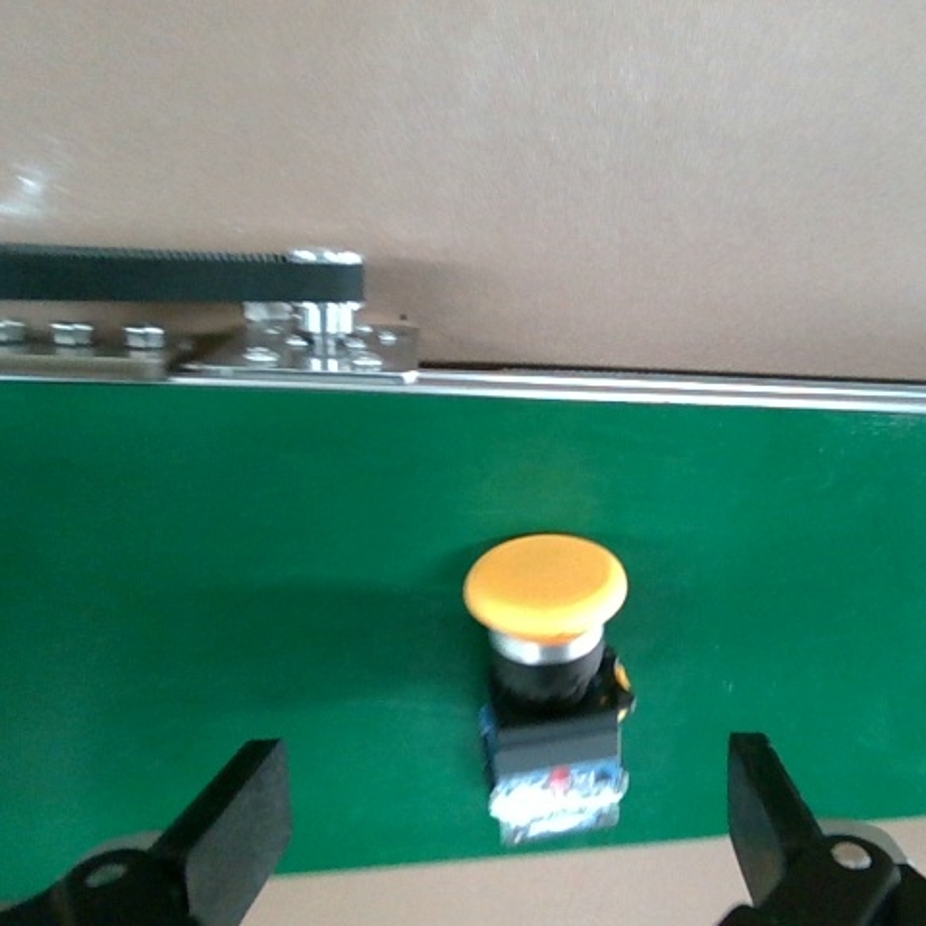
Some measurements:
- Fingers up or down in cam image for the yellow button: up
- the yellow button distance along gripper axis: 0.019 meters
